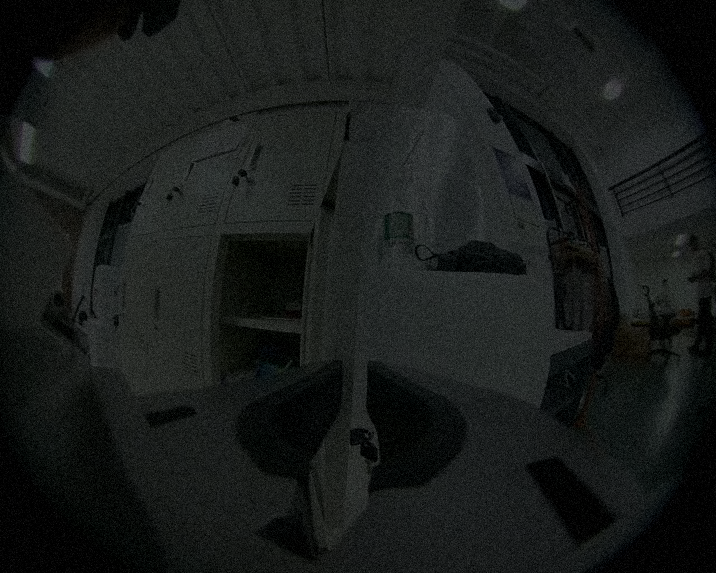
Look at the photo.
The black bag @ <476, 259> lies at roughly 31 cm from the camera.
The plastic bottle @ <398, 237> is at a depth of 31 cm.
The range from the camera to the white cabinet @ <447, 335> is 27 cm.
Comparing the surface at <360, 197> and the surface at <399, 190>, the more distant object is the surface at <399, 190>.
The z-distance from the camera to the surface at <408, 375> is 9 cm.
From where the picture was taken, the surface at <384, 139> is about 43 cm away.
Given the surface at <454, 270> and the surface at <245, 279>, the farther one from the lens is the surface at <245, 279>.
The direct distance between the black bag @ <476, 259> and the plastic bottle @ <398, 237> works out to 18 cm.
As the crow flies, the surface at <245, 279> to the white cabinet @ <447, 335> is 56 cm.
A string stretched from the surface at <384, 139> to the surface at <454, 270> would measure 46 cm.
